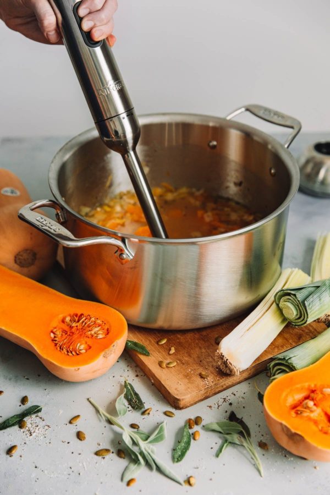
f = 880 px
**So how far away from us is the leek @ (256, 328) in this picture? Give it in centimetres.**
about 88 centimetres

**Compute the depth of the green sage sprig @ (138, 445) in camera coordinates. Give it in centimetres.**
about 80 centimetres

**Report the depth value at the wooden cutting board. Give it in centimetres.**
about 87 centimetres

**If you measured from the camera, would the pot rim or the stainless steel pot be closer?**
the stainless steel pot

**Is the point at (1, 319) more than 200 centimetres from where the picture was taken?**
no

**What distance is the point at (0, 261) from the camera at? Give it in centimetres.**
about 94 centimetres

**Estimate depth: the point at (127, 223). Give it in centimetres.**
about 106 centimetres

